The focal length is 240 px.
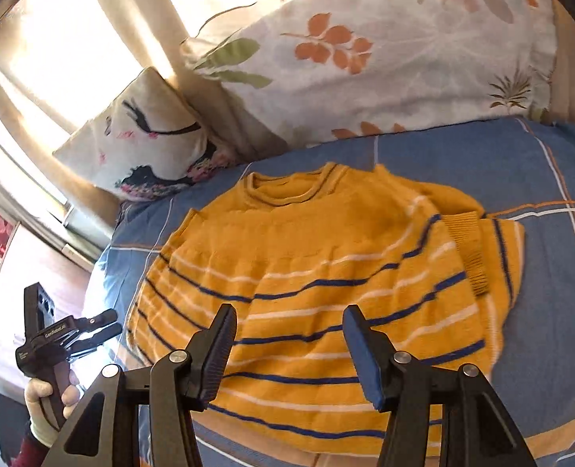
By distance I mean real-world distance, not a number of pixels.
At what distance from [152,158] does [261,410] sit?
1.323ft

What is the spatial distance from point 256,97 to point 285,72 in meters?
0.07

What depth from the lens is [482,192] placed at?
182 millimetres

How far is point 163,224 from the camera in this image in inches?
17.71

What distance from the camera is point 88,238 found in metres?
1.24

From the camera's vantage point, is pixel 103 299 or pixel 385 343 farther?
pixel 103 299

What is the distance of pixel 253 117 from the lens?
38.0 cm

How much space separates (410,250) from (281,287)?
0.366 feet

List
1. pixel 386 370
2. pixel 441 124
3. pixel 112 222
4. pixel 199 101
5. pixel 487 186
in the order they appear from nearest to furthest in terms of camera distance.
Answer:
1. pixel 386 370
2. pixel 487 186
3. pixel 441 124
4. pixel 199 101
5. pixel 112 222

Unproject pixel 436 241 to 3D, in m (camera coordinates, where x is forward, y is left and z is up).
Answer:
(0.144, -0.101, -0.004)

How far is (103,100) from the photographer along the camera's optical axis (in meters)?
0.28

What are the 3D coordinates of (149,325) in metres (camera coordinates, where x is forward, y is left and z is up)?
(0.260, 0.178, -0.117)

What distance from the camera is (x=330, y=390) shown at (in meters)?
0.14

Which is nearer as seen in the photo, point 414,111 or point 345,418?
point 345,418

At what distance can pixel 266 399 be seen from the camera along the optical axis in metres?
0.15

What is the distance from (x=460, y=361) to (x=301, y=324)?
0.12 m

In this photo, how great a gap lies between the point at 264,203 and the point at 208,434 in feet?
0.91

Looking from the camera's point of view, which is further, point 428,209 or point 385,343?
point 428,209

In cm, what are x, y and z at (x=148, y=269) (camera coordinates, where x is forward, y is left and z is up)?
(40.2, 26.4, -6.5)

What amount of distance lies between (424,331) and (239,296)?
0.538 ft

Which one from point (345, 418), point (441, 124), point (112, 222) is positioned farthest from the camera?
point (112, 222)

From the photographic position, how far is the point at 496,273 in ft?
0.43

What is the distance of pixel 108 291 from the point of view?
0.45m
